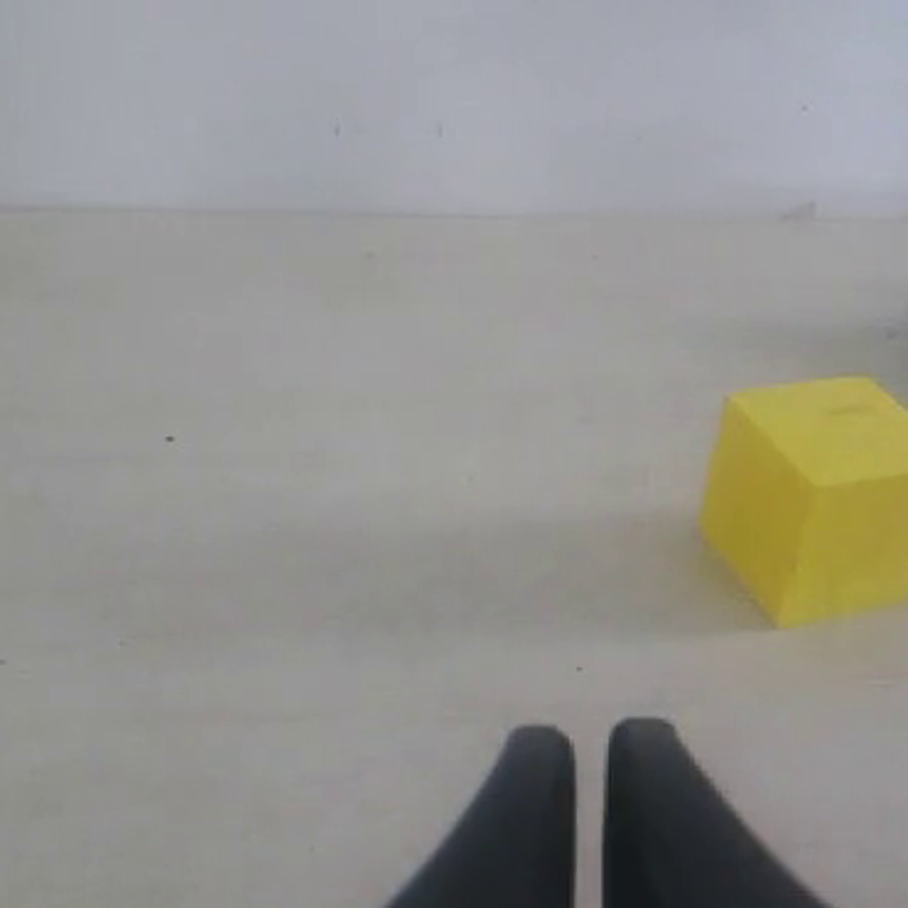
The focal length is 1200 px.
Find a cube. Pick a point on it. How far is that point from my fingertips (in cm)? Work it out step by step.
Where the fingertips would meet: at (608, 855), depth ≈ 12.0 cm
Cube: at (830, 499), depth ≈ 37.4 cm
Forward = object depth - fingertip depth = 37.4 - 12.0 = 25.4 cm
Right of the fingertips ≈ 7.3 cm
Down from the fingertips ≈ -4.3 cm
Straight-line distance = √(forward² + right² + down²) = √(25.4² + 7.3² + (-4.3)²) = 26.8 cm
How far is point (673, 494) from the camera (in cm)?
45.9
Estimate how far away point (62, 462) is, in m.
0.421
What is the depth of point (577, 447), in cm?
47.6
